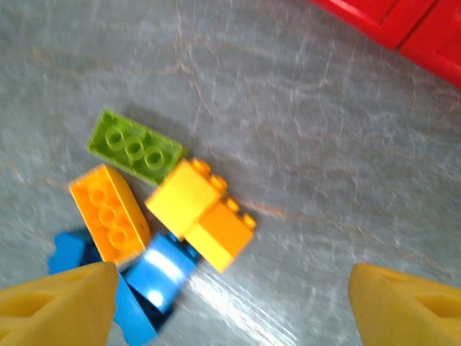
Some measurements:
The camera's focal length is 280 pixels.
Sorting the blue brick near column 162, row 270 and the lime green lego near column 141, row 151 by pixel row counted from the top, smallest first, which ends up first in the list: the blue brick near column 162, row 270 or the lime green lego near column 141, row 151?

the lime green lego

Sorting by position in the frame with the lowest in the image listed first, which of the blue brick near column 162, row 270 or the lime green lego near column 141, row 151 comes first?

the blue brick

